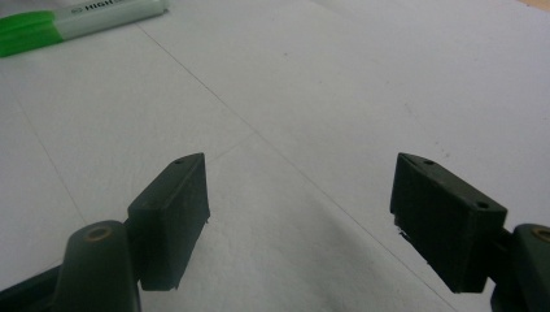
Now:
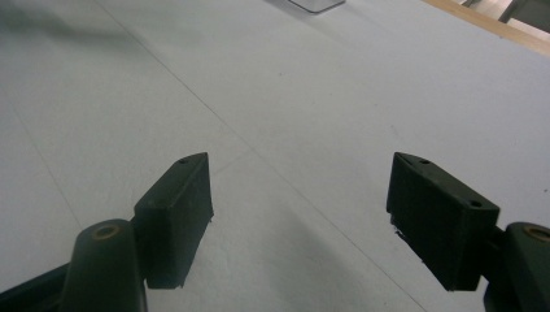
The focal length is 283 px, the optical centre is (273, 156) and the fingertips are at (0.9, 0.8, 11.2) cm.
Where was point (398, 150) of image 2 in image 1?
[413, 129]
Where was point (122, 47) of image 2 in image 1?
[122, 33]
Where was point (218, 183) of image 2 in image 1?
[220, 168]
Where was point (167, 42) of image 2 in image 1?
[168, 26]
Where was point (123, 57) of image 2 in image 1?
[124, 43]
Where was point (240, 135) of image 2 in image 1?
[243, 118]
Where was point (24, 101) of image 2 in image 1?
[24, 90]
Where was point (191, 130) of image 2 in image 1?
[192, 114]
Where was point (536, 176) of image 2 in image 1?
out of view
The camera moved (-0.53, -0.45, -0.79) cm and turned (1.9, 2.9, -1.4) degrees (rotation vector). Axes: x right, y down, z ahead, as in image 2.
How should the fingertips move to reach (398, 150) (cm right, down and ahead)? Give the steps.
Same point in image 1: (413, 129)
Lens distortion: small
With the camera's turn undone = (413, 129) rotated by (-1.9, -2.9, 1.4) degrees = (396, 142)
Shift in y = 142 - 150 = -8 px, too small to triangulate
Depth by eye ≈ 18.0 cm
Right of the camera = (x - centre x) × depth / focal length = (398 - 273) × 18.0 / 283 = 8.0 cm
Down from the camera = (y - centre y) × depth / focal length = (150 - 156) × 18.0 / 283 = -0.4 cm
Offset = (right, down, depth) - fingertips = (8.0, -0.4, 18.0) - (0.9, 0.8, 11.2) = (7.1, -1.2, 6.8) cm
Would the fingertips close on that exact spot? no
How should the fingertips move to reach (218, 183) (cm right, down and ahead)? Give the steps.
Same point in image 1: (220, 168)
Lens distortion: small
With the camera's turn undone = (220, 168) rotated by (-1.9, -2.9, 1.4) degrees = (205, 176)
Shift in x = 205 - 218 = -13 px
Pixels from centre = 205 - 273 = -68 px
Depth = (focal length × move right - pixels from centre × move ahead) / shift = (283 × (-0.53) - (-68) × (-0.79)) / (-13) = (-149.99 - 53.72) / (-13) = -203.71 / (-13) = 15.7 cm
Right of the camera = (x - centre x) × depth / focal length = (218 - 273) × 15.7 / 283 = -3.1 cm
Down from the camera = (y - centre y) × depth / focal length = (183 - 156) × 15.7 / 283 = 1.5 cm
Offset = (right, down, depth) - fingertips = (-3.1, 1.5, 15.7) - (0.9, 0.8, 11.2) = (-4.0, 0.7, 4.5) cm
Would the fingertips close on that exact spot? no
